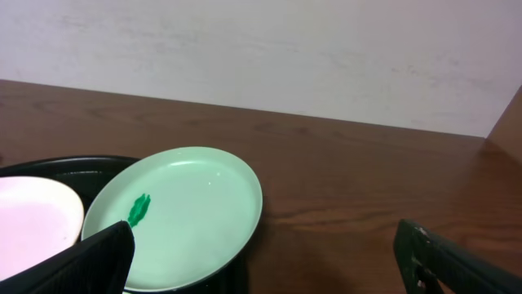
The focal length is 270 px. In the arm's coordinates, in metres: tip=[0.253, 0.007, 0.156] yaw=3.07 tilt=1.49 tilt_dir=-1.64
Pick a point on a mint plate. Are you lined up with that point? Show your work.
Mint plate: pixel (188, 212)
Spot straight below the gripper: below the picture
Gap right in the picture ≈ -0.069 m
Gap up in the picture ≈ 0.156 m
Picture right, in the arm's axes = (cos(yaw), sin(yaw)) = (cos(3.07), sin(3.07)) = (-0.997, 0.072)
Picture up, in the arm's axes = (-sin(yaw), cos(yaw)) = (-0.072, -0.997)
Move = gap right × picture right + gap up × picture up = -0.069 × (-0.997, 0.072) + 0.156 × (-0.072, -0.997) = (0.058, -0.161) m
Target = tip + move = (0.253, 0.007) + (0.058, -0.161) = (0.311, -0.154) m
Length of the move = √(0.058² + (-0.161)²) = 0.171 m
Lined up (within 0.02 m)? 0.171 ≥ 0.02, so no
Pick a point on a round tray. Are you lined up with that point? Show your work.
Round tray: pixel (98, 168)
Spot straight below the gripper: below the picture
Gap right in the picture ≈ -0.209 m
Gap up in the picture ≈ 0.229 m
Picture right, in the arm's axes = (cos(yaw), sin(yaw)) = (cos(3.07), sin(3.07)) = (-0.997, 0.072)
Picture up, in the arm's axes = (-sin(yaw), cos(yaw)) = (-0.072, -0.997)
Move = gap right × picture right + gap up × picture up = -0.209 × (-0.997, 0.072) + 0.229 × (-0.072, -0.997) = (0.192, -0.243) m
Target = tip + move = (0.253, 0.007) + (0.192, -0.243) = (0.445, -0.236) m
Length of the move = √(0.192² + (-0.243)²) = 0.310 m
Lined up (within 0.02 m)? 0.310 ≥ 0.02, so no
